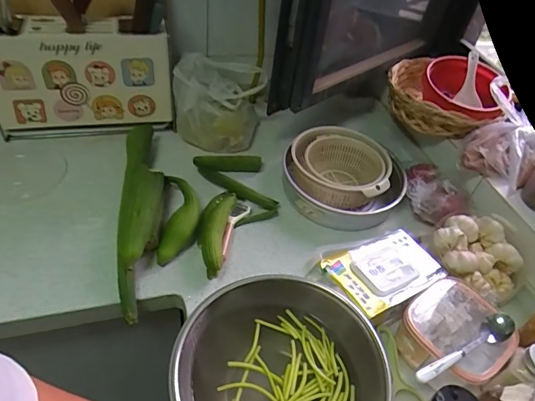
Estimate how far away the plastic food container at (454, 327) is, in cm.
61.4
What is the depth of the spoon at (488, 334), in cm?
54.8
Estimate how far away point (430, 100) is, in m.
0.89
